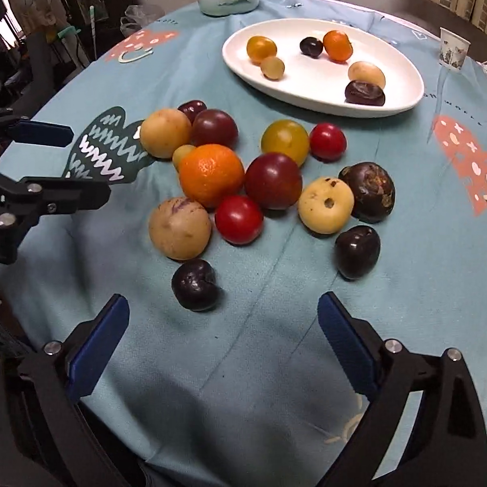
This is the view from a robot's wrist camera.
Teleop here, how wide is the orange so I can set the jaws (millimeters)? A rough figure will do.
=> Approximately 44 millimeters
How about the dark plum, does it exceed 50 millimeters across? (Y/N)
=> N
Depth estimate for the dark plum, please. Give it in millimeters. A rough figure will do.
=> Approximately 144 millimeters
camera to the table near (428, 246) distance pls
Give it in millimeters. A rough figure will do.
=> Approximately 144 millimeters
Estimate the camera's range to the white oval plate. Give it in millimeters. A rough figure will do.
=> Approximately 234 millimeters
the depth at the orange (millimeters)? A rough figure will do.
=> Approximately 155 millimeters
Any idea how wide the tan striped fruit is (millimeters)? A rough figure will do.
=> Approximately 42 millimeters
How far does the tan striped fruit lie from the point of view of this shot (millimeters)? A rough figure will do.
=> Approximately 145 millimeters
